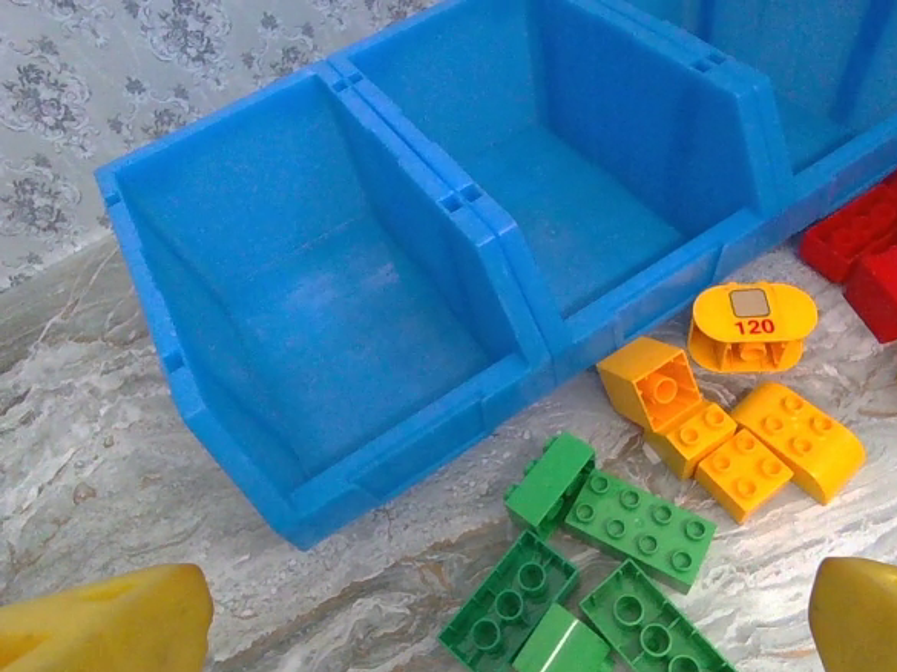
**Question:** How far is the green bricks in front of your fingers, counting only the gripper's forward direction? I need it in m. Roughly is fine. Tell me briefly.
**Answer:** Around 0.15 meters forward.

**Question:** left/right distance from the fingertips to the green bricks
I need it in m. Roughly is fine. Tell me briefly.
**Answer:** Something like 0.06 meters to the right.

